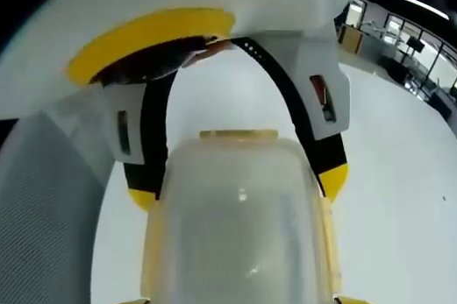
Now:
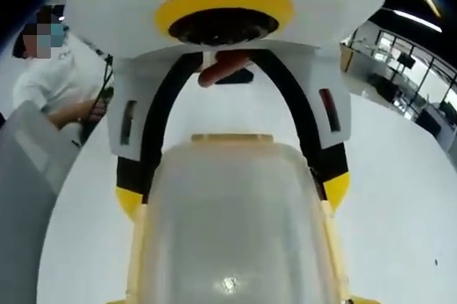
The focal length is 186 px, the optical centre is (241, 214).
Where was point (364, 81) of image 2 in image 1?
[374, 63]
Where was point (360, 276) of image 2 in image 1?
[390, 186]
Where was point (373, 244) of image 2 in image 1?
[395, 169]
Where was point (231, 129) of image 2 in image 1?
hidden
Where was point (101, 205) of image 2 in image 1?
[185, 132]
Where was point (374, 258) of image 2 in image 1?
[397, 178]
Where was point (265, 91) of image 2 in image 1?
hidden
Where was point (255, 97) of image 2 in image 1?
hidden
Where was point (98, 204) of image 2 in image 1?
[181, 132]
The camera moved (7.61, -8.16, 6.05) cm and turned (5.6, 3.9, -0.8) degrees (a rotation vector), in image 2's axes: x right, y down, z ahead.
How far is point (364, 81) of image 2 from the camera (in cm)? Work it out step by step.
Match in image 1: (374, 63)
Lens distortion: too large to triangulate
Estimated depth ≈ 276.2 cm
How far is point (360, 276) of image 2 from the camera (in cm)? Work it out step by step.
Match in image 1: (390, 186)
Lens distortion: too large to triangulate
Estimated depth ≈ 15.8 cm
